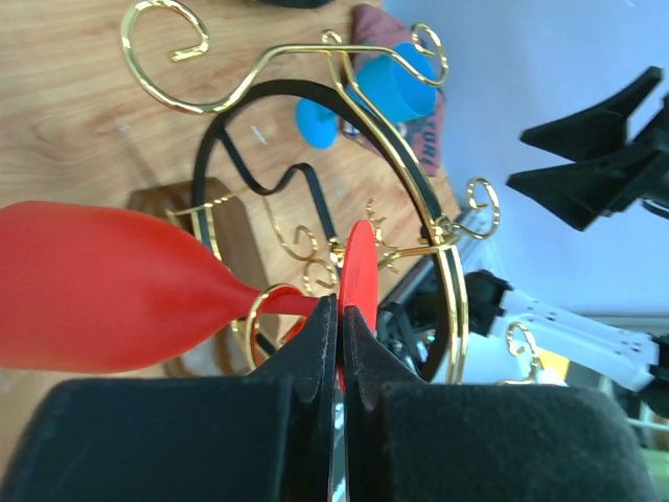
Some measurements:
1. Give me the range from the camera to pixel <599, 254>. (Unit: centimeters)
77.3 centimeters
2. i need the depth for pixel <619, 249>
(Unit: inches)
29.5 inches
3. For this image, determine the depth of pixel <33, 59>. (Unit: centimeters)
34.2 centimeters
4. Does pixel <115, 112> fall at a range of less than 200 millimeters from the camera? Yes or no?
No
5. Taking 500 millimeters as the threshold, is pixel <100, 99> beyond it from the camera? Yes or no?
No
